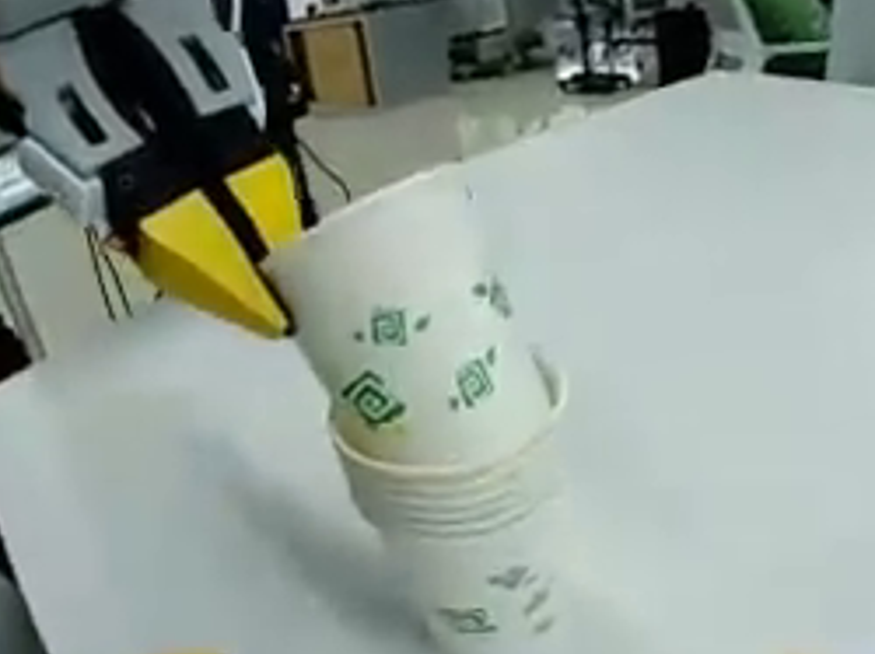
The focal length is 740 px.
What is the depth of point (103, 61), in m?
0.204
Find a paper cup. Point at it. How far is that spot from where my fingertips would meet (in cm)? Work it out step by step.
Where the fingertips would meet: at (555, 619), depth ≈ 12.8 cm
Paper cup: at (400, 306), depth ≈ 18.8 cm
Forward = object depth - fingertip depth = 18.8 - 12.8 = 6.0 cm
Right of the fingertips ≈ -3.5 cm
Down from the fingertips ≈ -5.9 cm
Distance = √(forward² + right² + down²) = √(6.0² + (-3.5)² + (-5.9)²) = 9.1 cm
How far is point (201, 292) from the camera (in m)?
0.189
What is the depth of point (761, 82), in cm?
110.2
